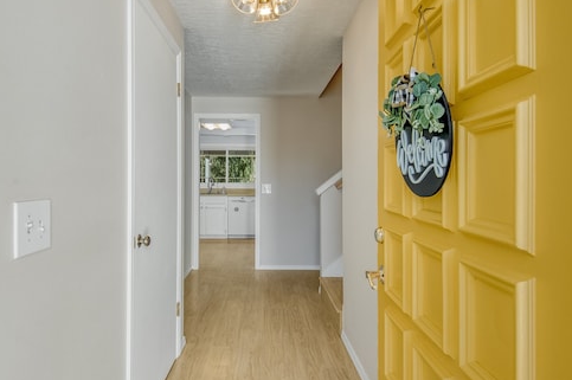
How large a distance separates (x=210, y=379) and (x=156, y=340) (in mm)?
450

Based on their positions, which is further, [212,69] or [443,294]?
[212,69]

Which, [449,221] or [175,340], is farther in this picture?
[175,340]

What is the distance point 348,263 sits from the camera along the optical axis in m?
2.31

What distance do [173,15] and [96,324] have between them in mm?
1791

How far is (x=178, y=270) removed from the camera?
213 centimetres

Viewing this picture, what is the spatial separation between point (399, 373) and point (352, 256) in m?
1.16

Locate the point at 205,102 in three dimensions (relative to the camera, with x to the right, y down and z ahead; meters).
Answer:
(-1.08, -1.16, 4.17)

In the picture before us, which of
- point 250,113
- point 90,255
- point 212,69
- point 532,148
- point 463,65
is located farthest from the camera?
point 250,113

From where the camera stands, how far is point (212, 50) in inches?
103

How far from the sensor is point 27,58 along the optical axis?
721mm

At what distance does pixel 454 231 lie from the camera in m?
0.78

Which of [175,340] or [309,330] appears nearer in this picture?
[175,340]

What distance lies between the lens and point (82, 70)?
97 centimetres

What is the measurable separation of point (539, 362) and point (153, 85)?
5.64ft

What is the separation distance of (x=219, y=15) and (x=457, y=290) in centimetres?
205

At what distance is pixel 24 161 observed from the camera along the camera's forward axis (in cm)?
71

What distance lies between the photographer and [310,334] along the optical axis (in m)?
2.52

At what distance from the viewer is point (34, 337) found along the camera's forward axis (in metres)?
0.77

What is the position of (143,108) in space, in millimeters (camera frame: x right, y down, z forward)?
(-676, -387, 1471)

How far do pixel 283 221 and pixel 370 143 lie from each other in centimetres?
259

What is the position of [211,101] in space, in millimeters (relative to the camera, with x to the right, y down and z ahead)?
(-1000, -1176, 4179)

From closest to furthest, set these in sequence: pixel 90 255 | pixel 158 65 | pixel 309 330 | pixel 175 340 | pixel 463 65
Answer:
1. pixel 463 65
2. pixel 90 255
3. pixel 158 65
4. pixel 175 340
5. pixel 309 330
